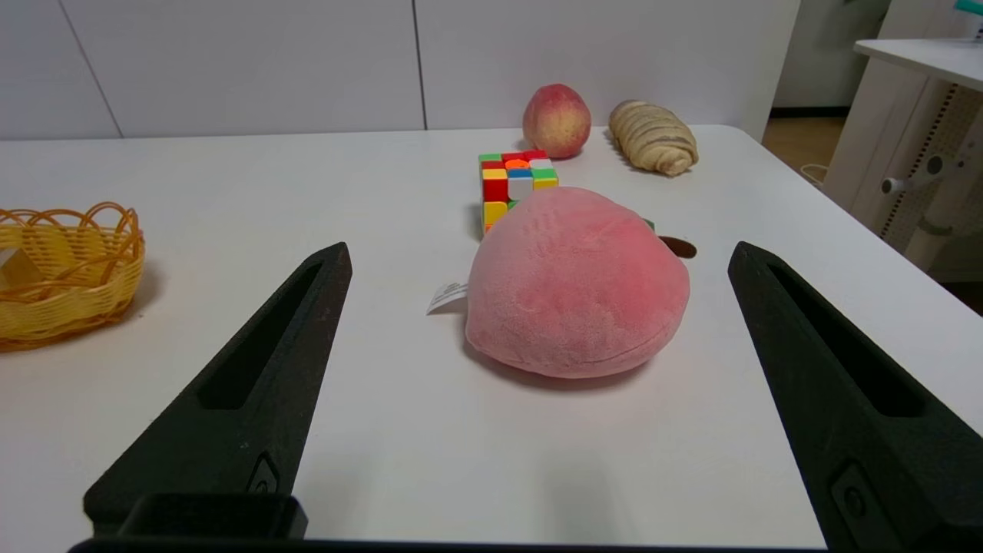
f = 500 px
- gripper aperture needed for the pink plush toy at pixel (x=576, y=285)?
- around 11.3 centimeters
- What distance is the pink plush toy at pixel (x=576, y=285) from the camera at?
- around 23.5 centimeters
